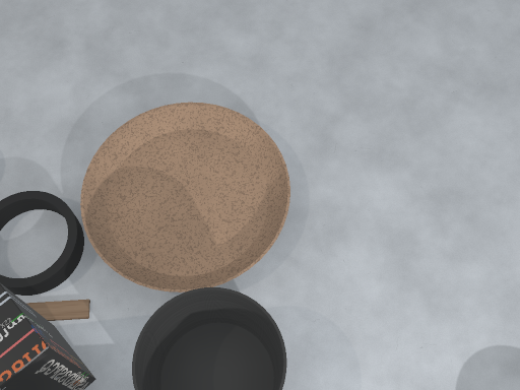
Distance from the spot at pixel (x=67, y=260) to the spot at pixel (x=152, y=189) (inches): 4.1 inches
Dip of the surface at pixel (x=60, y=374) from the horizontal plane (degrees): 90°
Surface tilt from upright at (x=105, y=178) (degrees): 52°
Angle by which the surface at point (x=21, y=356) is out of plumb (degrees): 90°
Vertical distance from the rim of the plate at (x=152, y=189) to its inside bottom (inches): 0.7 inches
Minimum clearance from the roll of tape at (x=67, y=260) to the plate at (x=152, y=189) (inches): 0.2 inches
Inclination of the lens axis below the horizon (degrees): 65°
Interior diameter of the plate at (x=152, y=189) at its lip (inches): 7.4 inches
